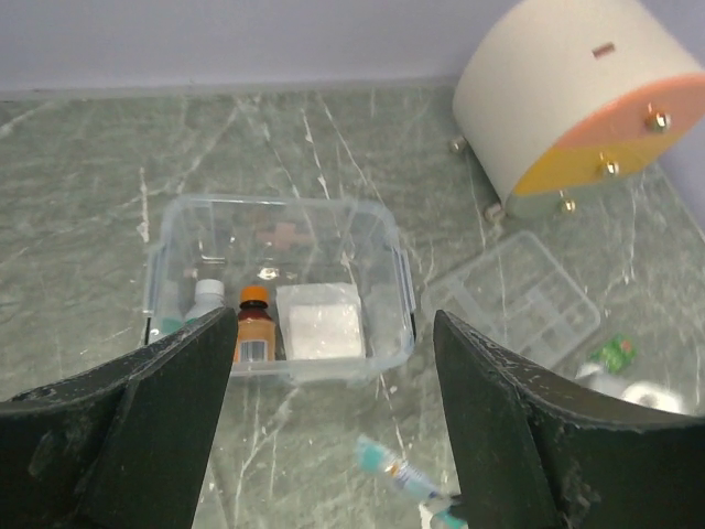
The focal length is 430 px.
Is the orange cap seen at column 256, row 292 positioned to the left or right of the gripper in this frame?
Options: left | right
left

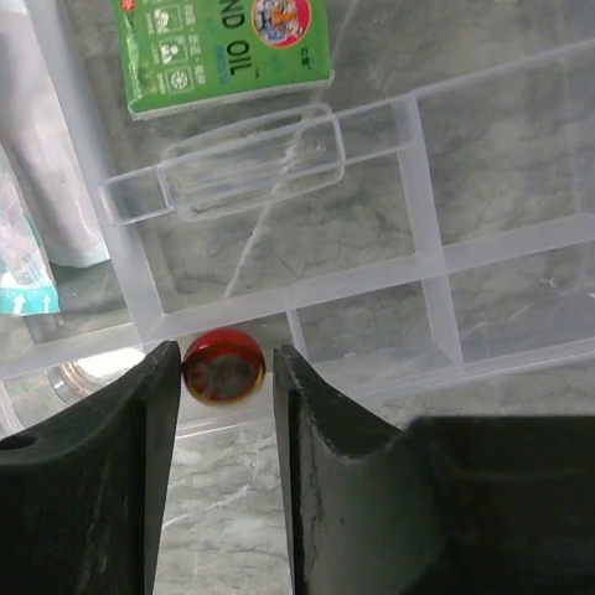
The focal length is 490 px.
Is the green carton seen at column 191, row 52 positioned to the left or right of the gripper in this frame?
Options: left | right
left

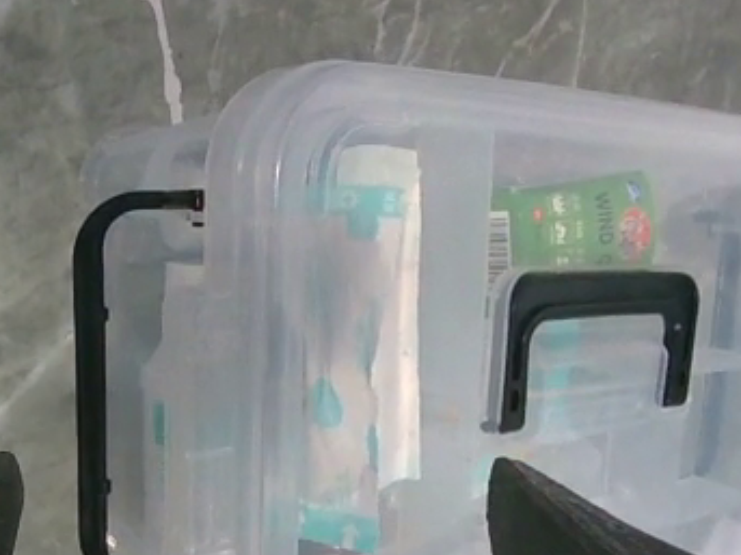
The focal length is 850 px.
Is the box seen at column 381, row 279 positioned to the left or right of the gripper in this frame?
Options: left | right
right

